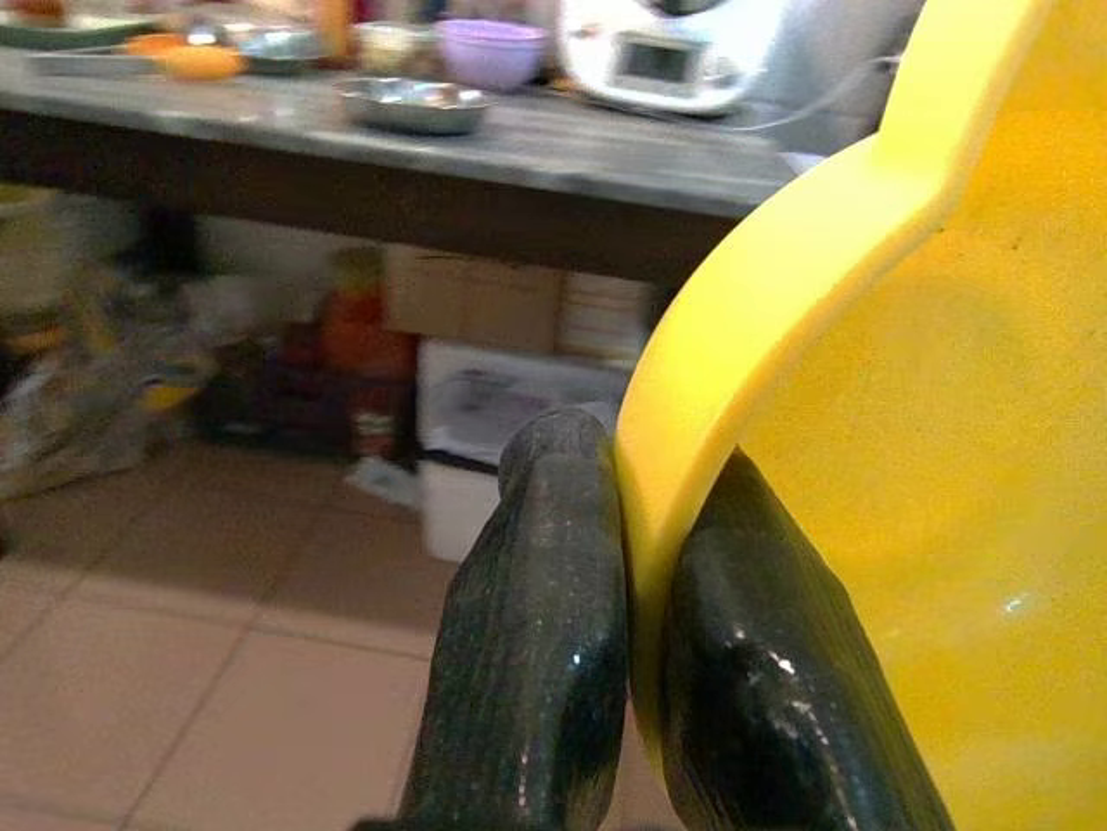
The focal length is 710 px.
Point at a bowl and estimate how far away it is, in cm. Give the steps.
Pixel: (486, 52)
Endpoints: (442, 48), (539, 62)
Size in pixels = √((539 - 442)² + (62 - 48)²) = 98 px
Actual size ≈ 12.6 cm
Depth = focal length × actual size / size in pixels = 710 × 12.6 / 98 = 91.3 cm
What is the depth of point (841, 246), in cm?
6.2
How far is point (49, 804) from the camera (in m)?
0.794
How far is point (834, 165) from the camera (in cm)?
7.2
